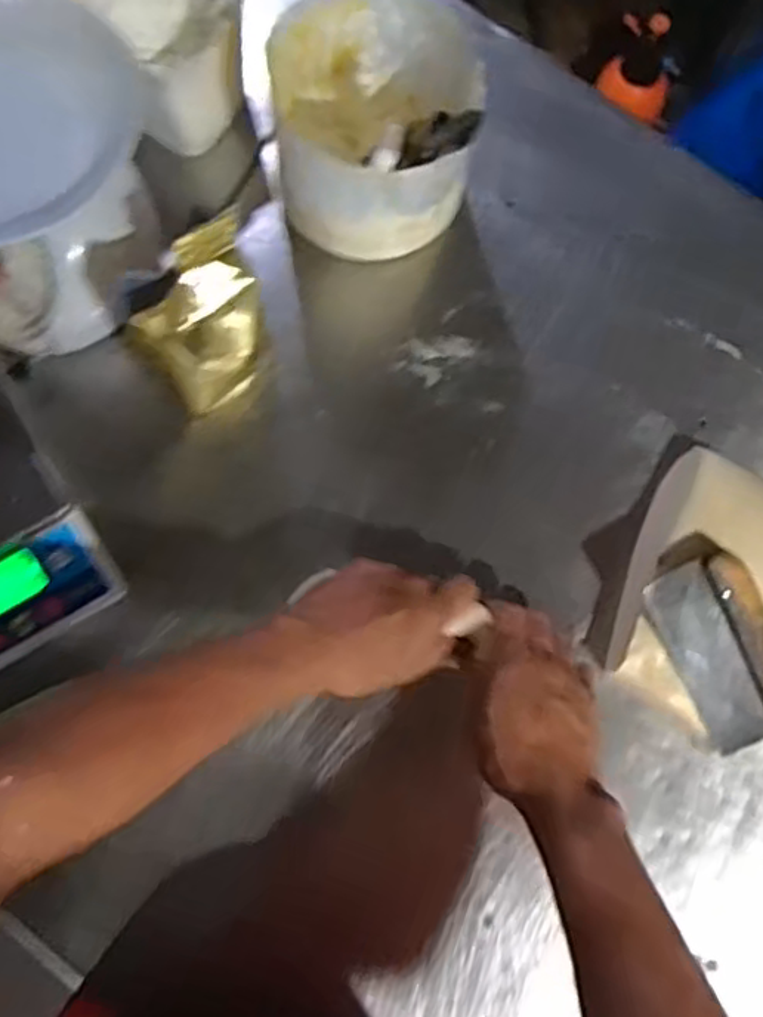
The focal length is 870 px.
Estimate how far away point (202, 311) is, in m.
0.655
